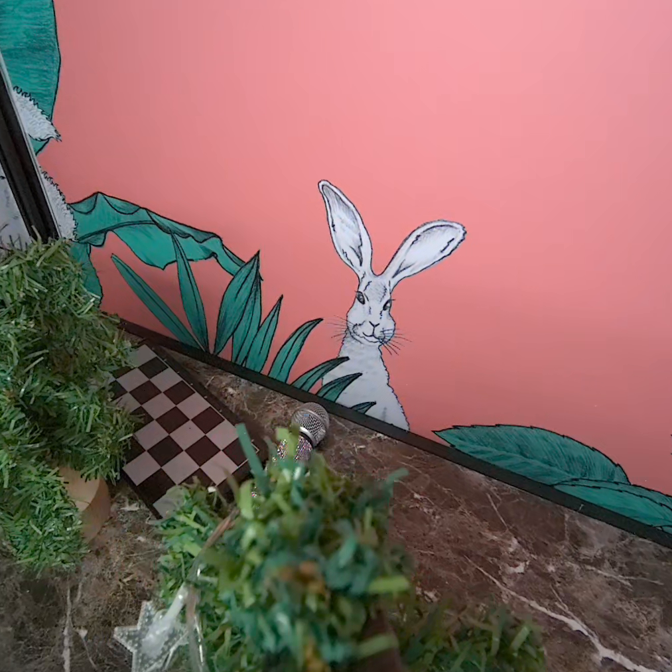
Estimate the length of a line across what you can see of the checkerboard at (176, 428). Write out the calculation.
Actual span ≈ 13.5 cm
Endpoints: (131, 483), (204, 395)
Span in the image = √((204 - 131)² + (483 - 395)²) = 114 px
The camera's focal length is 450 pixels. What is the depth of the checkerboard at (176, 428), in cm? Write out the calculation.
Depth = focal length × actual span / span in the image = 450 × 13.5 / 114 = 53.3 cm
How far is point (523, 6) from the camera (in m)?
0.35
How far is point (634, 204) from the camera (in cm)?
39.2
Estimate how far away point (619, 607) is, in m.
0.48
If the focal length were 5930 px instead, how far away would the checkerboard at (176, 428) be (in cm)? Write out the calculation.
Depth = focal length × actual span / span in the image = 5930 × 13.5 / 114 = 702.2 cm
